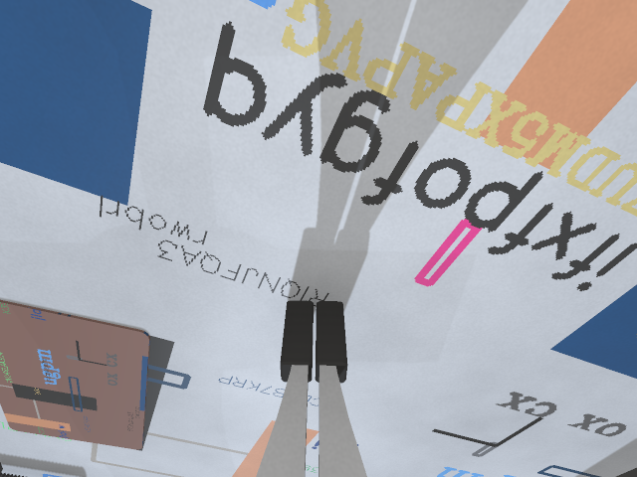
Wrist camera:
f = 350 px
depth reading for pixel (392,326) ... 10.6 cm
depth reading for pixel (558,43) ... 6.1 cm
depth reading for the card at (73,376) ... 12.4 cm
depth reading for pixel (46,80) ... 6.7 cm
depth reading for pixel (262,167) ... 7.6 cm
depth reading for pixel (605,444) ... 14.7 cm
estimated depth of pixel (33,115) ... 7.1 cm
